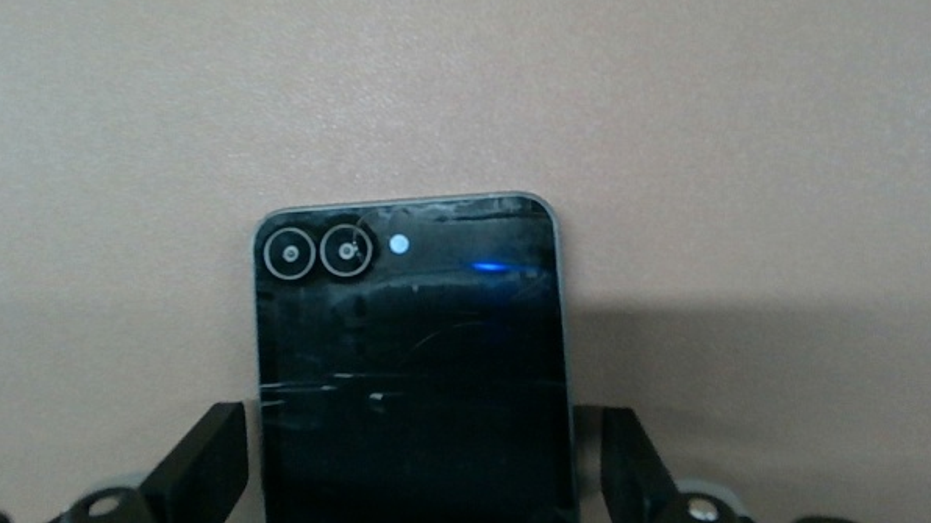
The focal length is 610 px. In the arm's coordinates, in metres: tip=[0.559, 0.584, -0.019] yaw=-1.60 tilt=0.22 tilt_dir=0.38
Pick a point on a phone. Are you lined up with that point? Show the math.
Phone: pixel (419, 419)
Going straight down, the gripper lands at: (429, 422)
Gap right in the picture ~ 0.002 m
Gap up in the picture ~ 0.008 m
Picture right, in the arm's axes = (cos(yaw), sin(yaw)) = (cos(-1.60), sin(-1.60)) = (-0.029, -1.000)
Picture up, in the arm's axes = (-sin(yaw), cos(yaw)) = (1.000, -0.029)
Move = gap right * picture right + gap up * picture up = 0.002 * (-0.029, -1.000) + 0.008 * (1.000, -0.029) = (0.008, -0.002) m
Goal = tip + move = (0.559, 0.584) + (0.008, -0.002) = (0.567, 0.582) m
Distance to move = sqrt(0.008**2 + (-0.002)**2) = 0.008 m
Lined up (within 0.02 m)? 0.008 < 0.02, so yes
